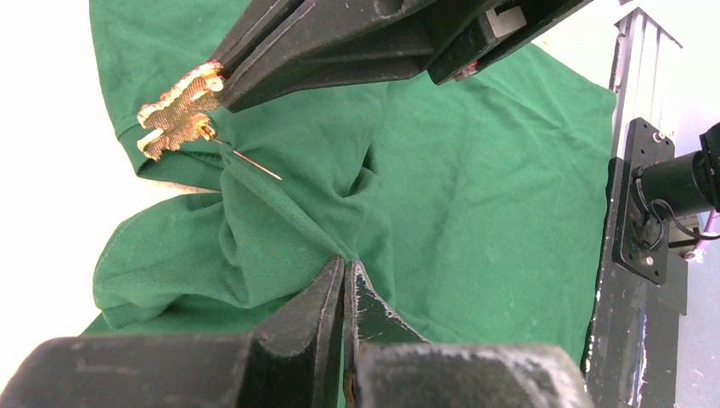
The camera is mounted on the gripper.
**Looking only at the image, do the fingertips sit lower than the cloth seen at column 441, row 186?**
Yes.

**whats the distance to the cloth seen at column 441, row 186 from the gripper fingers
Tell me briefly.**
7.6 inches from the fingertips.

